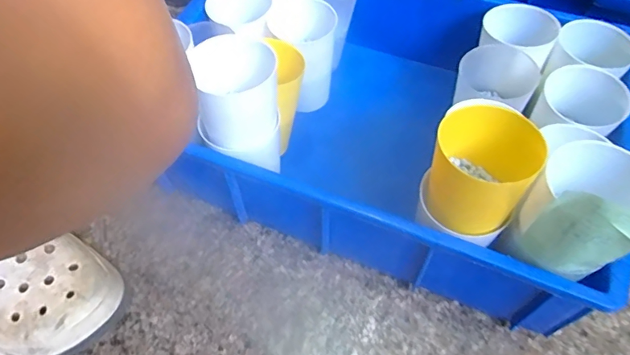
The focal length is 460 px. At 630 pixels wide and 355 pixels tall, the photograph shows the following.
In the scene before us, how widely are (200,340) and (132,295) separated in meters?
0.075

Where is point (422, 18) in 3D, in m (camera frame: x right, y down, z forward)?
(0.112, -0.165, 0.478)

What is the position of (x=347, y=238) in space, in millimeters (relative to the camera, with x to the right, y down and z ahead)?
(29, 54, 403)

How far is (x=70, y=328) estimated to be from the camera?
349 millimetres

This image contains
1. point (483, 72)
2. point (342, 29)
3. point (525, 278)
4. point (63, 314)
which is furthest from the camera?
point (342, 29)

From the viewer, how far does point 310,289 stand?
0.404 metres

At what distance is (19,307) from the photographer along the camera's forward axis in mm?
352

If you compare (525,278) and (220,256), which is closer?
(525,278)

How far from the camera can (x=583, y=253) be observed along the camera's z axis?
274 millimetres

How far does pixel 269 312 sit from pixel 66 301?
0.158 m

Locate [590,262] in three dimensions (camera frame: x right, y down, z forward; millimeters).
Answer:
(168, 52, 283)

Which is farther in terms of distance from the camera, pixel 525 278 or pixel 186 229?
pixel 186 229

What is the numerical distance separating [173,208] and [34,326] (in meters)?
0.149

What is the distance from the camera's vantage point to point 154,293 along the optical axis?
0.403 metres

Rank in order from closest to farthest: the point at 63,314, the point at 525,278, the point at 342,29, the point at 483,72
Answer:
the point at 525,278 < the point at 63,314 < the point at 483,72 < the point at 342,29

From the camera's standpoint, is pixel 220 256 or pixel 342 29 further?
pixel 342 29

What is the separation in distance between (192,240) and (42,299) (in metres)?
0.127

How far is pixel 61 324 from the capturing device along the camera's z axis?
346 millimetres

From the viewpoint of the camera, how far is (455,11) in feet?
1.474

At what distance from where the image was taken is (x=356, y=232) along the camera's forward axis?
39.8 centimetres

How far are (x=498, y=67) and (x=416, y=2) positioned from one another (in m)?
0.123

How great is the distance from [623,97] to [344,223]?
9.82 inches

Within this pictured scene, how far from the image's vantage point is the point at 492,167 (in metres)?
0.270
